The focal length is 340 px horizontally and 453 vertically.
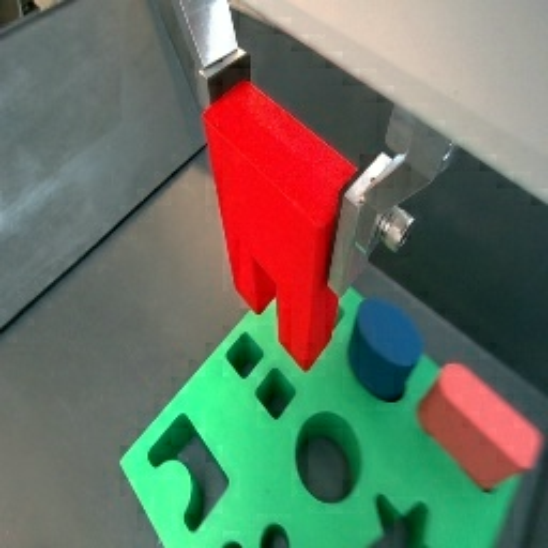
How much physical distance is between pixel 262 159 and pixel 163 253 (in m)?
0.328

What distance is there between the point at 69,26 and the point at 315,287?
0.475m

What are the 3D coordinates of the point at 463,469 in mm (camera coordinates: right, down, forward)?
(150, 113, 254)

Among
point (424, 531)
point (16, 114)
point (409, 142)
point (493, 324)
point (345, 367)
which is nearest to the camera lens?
point (409, 142)

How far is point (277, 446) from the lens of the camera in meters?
0.269

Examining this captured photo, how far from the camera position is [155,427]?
280mm

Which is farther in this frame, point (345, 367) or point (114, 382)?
point (114, 382)

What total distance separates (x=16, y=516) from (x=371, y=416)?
32.3cm

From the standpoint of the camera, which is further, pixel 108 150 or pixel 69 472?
pixel 108 150

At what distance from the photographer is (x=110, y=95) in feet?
1.484

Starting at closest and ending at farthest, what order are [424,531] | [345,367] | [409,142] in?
[409,142]
[424,531]
[345,367]

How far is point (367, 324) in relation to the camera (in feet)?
0.849

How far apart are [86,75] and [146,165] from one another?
0.112 meters

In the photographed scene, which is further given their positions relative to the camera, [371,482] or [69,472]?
[69,472]

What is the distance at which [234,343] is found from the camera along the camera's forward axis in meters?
0.313

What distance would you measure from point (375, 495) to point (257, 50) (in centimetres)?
38.3

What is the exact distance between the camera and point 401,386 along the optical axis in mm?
267

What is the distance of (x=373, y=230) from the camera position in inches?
4.45

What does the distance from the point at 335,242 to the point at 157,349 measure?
0.293 meters

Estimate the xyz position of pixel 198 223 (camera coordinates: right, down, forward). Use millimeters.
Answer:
(-93, -50, 447)

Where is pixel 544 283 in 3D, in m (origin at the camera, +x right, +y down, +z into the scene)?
(0.244, 0.007, 0.292)

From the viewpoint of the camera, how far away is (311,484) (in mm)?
298

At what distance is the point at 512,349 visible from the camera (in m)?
0.332
